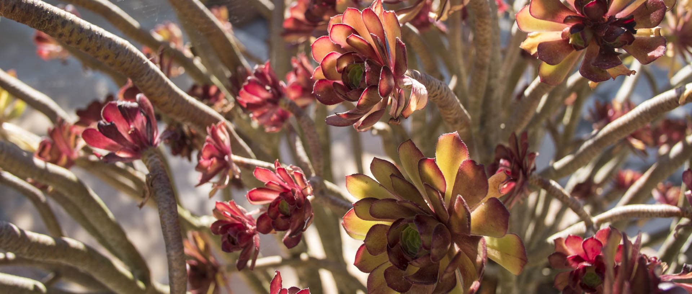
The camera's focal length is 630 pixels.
Question: Is the bare stem near 306,133 further back in the scene than the tan stem near 446,104? Answer yes or no.
Answer: yes

Question: Is pixel 440,166 further back in the scene than the aeonium rosette near 283,201? Answer yes or no.
Answer: no

Question: Range to pixel 137,118 (inches)?
Answer: About 21.9in.

Question: What's the length of the vector from the aeonium rosette near 283,201 to pixel 137,118 (inches)?
Answer: Just about 6.1in.

Question: Tell me how far into the scene pixel 147,80 sits, measured from the camera. I need it in inches.
Answer: Its depth is about 21.8in.

